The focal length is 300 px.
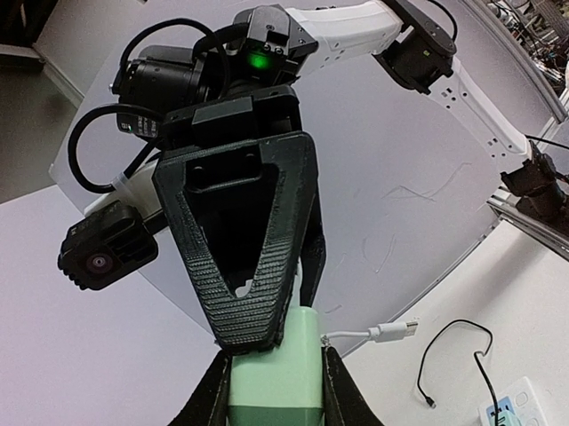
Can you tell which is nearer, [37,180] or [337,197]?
[337,197]

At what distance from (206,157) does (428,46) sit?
0.34 metres

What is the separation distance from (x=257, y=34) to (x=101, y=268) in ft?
0.61

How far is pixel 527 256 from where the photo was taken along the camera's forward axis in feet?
1.34

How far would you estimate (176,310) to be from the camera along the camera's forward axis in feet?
2.51

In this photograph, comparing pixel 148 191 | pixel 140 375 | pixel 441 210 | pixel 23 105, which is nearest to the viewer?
pixel 148 191

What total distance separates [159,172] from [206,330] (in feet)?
2.54

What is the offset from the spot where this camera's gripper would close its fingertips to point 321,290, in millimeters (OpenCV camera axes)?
(108, 144, 606)

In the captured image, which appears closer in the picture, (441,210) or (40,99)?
(441,210)

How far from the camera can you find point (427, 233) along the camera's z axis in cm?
62.2

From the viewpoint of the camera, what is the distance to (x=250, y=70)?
21.3 cm

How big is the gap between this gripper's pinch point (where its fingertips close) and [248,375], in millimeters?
25

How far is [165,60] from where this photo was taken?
19.4 centimetres

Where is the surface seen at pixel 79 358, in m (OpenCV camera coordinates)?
(-0.388, 0.297, 0.461)

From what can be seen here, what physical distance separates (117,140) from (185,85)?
1.996ft

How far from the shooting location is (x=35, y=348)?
40.0 centimetres

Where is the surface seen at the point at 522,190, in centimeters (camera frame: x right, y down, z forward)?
(39.6, -2.8, 37.5)

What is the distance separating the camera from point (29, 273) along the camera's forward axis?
500 mm

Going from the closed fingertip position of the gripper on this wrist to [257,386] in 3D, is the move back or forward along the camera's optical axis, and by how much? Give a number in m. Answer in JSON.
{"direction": "back", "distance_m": 0.025}

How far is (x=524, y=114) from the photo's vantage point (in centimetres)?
51.5

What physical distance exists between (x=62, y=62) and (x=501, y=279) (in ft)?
6.20

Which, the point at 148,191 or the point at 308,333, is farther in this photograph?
the point at 148,191

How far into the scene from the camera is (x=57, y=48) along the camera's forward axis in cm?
114.6

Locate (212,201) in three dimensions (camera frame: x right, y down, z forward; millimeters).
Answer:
(-24, -3, 113)

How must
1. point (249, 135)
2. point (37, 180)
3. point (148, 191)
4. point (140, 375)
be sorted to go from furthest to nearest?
point (37, 180), point (140, 375), point (148, 191), point (249, 135)

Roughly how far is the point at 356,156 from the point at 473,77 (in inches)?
12.99

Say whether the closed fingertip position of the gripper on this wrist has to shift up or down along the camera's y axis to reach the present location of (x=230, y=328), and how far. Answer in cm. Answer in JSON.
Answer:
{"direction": "up", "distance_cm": 1.9}
